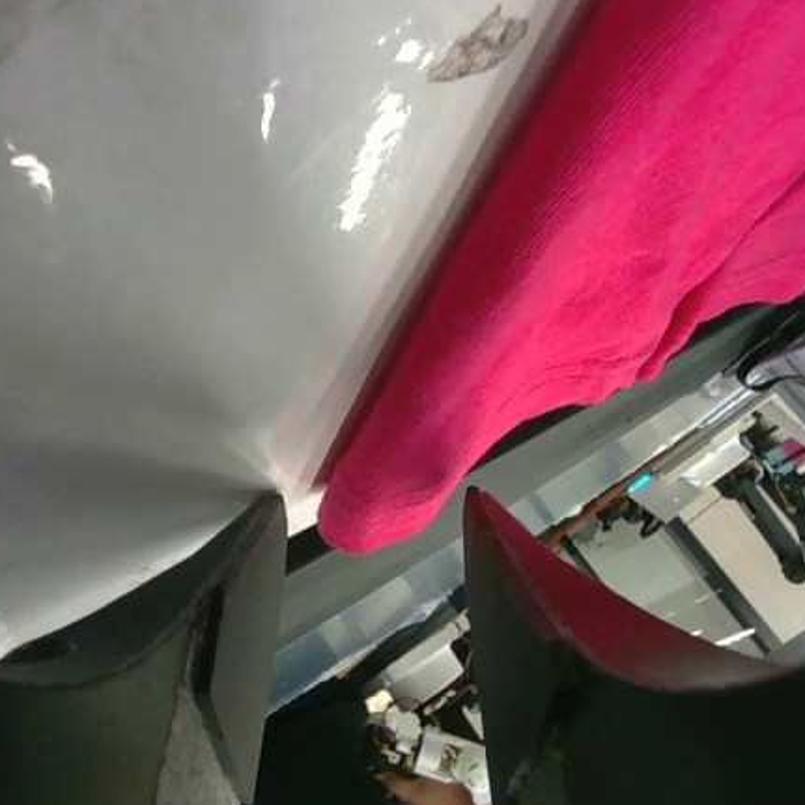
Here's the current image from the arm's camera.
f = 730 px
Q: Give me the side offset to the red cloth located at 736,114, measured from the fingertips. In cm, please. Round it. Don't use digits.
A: Right five centimetres
